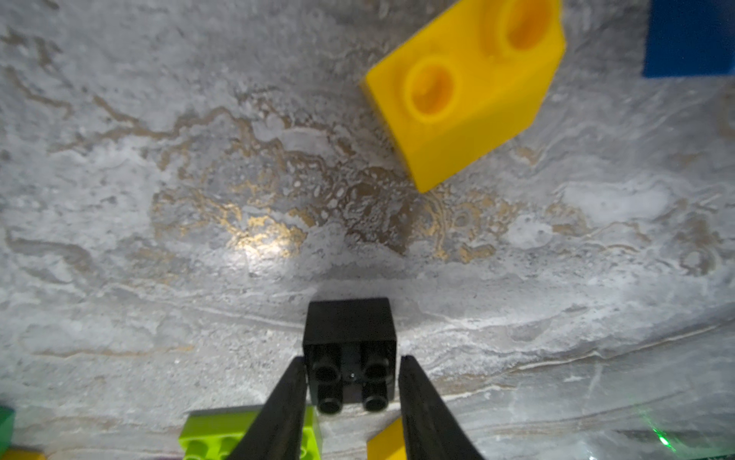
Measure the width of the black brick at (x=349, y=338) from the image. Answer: About 31 mm.
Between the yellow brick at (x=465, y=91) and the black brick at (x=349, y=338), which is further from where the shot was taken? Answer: The black brick.
